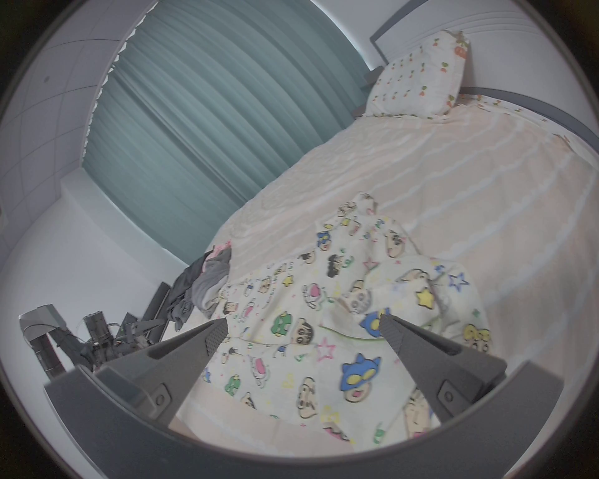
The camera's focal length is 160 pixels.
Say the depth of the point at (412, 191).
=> 26.7 centimeters
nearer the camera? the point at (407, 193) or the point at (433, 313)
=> The point at (433, 313)
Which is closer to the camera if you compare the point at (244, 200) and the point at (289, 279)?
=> The point at (289, 279)
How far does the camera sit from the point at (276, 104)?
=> 110.2 centimeters
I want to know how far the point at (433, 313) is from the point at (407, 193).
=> 23.7 centimeters
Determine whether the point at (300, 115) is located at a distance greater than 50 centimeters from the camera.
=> Yes
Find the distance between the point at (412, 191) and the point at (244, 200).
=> 164.3 centimeters
